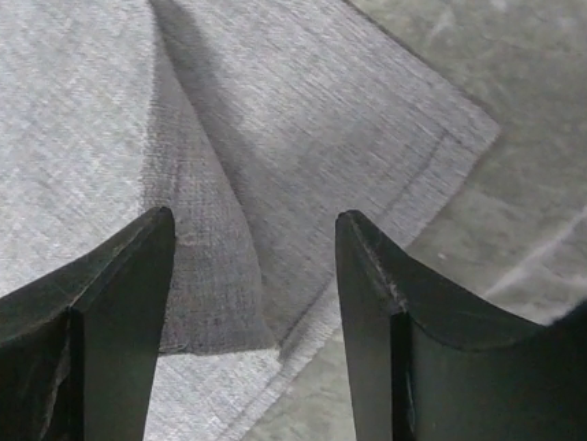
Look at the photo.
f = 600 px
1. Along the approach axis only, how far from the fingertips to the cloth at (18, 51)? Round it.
The cloth at (18, 51): 6 cm.
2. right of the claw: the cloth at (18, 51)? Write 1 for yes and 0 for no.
0
